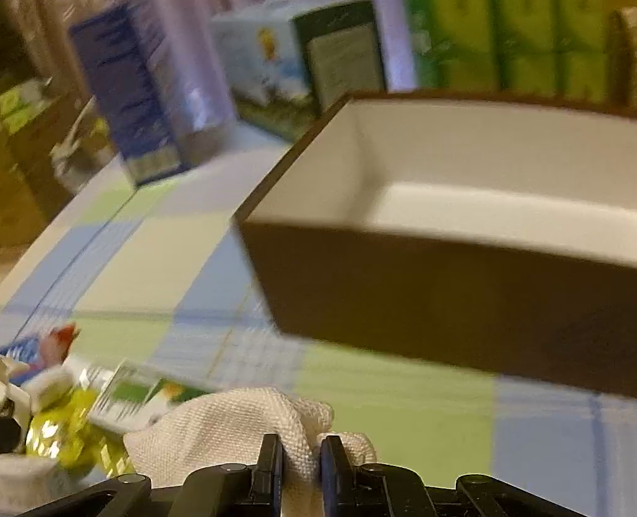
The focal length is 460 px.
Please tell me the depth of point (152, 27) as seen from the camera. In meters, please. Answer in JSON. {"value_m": 0.634}
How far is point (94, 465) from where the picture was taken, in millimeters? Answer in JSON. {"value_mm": 308}
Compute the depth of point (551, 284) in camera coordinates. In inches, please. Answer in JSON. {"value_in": 9.5}
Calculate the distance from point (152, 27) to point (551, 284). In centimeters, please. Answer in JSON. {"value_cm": 66.6}
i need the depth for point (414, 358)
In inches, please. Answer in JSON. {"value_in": 13.3}
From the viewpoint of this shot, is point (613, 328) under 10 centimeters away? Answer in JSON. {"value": false}
